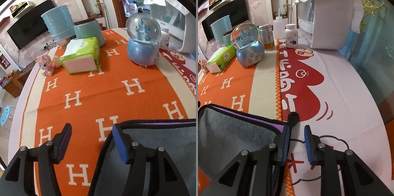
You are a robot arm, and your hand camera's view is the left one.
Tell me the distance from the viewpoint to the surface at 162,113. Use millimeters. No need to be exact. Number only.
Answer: 156
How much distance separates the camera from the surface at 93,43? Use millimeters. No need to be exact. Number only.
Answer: 252
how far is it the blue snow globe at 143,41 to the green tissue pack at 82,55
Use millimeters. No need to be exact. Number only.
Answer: 169
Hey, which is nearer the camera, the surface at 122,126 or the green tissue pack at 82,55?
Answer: surface at 122,126
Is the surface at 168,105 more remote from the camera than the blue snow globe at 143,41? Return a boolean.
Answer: False
